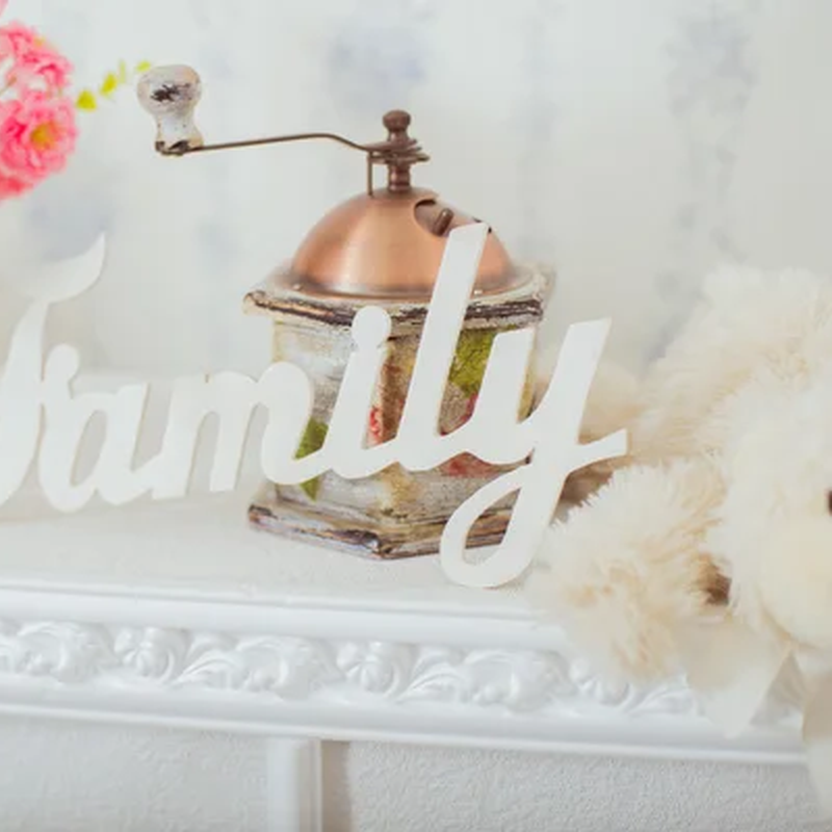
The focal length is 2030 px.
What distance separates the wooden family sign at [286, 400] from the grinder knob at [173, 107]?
6 inches

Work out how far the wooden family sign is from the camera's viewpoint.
36 inches

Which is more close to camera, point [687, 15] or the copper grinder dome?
The copper grinder dome

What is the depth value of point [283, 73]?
46 inches

